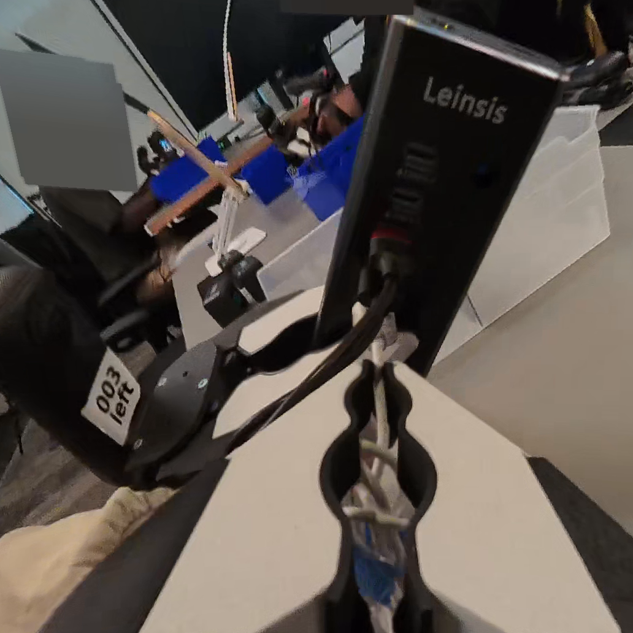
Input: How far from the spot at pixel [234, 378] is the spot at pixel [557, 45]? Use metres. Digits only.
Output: 1.318
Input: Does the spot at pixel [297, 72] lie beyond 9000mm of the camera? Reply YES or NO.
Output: NO
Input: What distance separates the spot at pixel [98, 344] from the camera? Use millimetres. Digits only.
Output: 247
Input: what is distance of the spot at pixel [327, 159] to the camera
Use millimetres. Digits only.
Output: 1083
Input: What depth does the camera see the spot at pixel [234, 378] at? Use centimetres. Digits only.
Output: 24.7
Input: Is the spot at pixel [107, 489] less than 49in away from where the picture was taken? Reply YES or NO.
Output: NO
